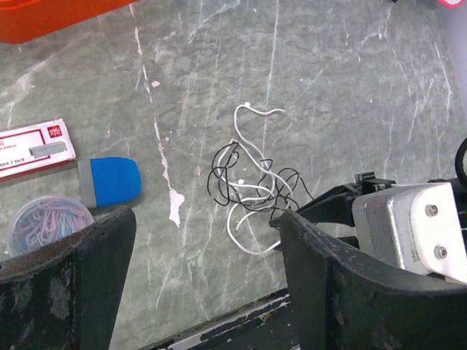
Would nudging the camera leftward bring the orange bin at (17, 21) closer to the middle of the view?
Yes
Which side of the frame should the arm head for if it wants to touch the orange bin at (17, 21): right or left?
Left
